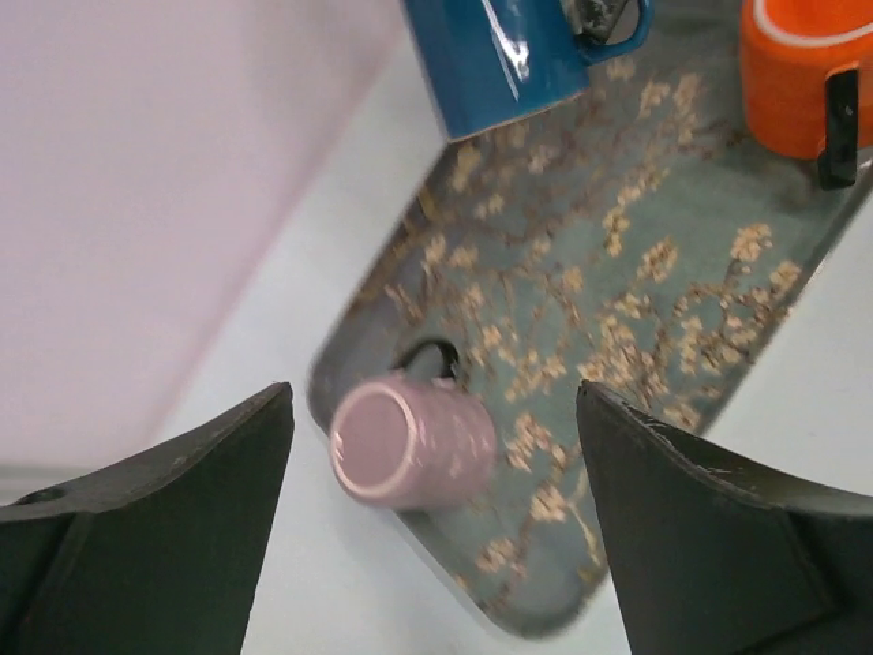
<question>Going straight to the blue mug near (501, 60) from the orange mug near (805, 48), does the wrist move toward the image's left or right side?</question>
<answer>left</answer>
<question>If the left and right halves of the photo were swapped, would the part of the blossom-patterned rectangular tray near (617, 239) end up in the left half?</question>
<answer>yes</answer>
